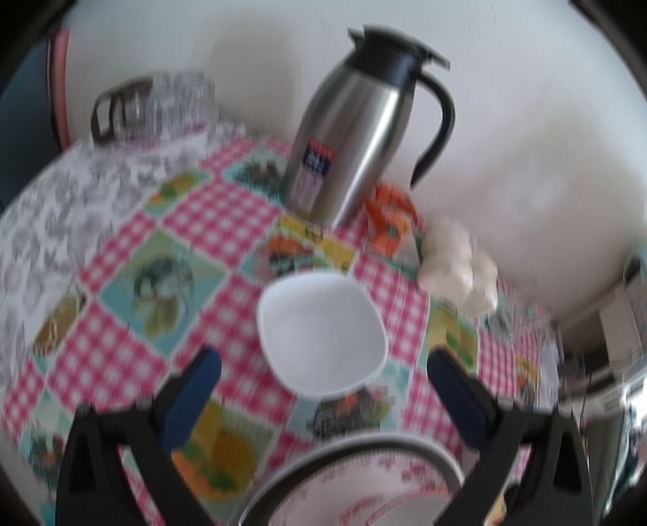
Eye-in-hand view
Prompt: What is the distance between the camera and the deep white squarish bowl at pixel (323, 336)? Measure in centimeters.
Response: 26.1cm

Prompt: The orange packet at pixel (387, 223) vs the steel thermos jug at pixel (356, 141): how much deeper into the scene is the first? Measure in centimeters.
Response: 9.1cm

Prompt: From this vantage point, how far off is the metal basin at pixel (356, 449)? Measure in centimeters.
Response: 15.9cm

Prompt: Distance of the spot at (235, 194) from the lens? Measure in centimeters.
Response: 32.4cm

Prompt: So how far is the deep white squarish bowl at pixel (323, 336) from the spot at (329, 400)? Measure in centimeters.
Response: 6.9cm

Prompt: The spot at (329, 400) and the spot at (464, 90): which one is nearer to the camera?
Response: the spot at (329, 400)

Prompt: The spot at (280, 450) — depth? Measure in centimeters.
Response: 19.0cm

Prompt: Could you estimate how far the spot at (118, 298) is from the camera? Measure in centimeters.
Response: 20.0cm

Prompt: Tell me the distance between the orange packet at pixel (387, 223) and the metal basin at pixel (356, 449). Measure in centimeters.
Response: 27.9cm

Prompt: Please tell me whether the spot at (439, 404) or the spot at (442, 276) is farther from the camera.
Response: the spot at (442, 276)

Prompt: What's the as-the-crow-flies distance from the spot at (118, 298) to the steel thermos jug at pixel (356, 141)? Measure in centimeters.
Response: 31.0cm

